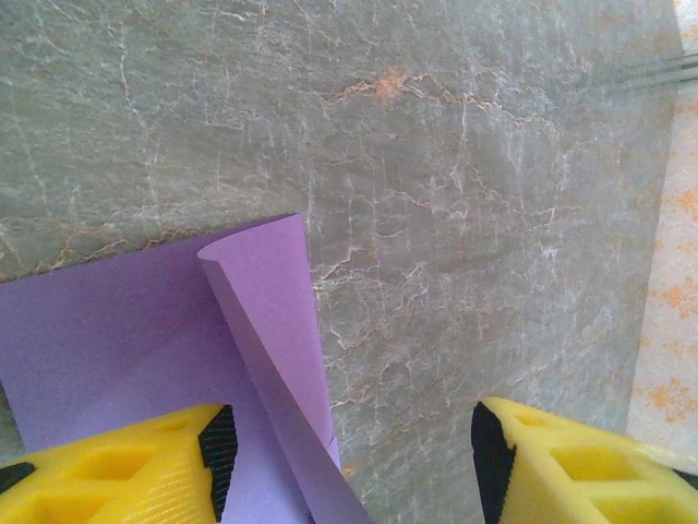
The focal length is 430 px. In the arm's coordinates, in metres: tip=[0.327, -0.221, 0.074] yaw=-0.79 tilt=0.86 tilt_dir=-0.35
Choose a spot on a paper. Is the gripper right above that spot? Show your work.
Paper: at (263, 296)
Going straight down, the gripper lands at: (212, 358)
Gap right in the image ~ 0.020 m
Gap up in the image ~ 0.017 m
Image right, in the arm's axes = (cos(yaw), sin(yaw)) = (cos(-0.79), sin(-0.79)) = (0.704, -0.710)
Image up, in the arm's axes = (-sin(yaw), cos(yaw)) = (0.710, 0.704)
Move = gap right * image right + gap up * image up = 0.020 * (0.704, -0.710) + 0.017 * (0.710, 0.704) = (0.026, -0.002) m
Goal = tip + move = (0.327, -0.221) + (0.026, -0.002) = (0.353, -0.223) m
Length of the move = sqrt(0.026**2 + (-0.002)**2) = 0.026 m
Lined up (within 0.02 m)? 0.026 >= 0.02, so no
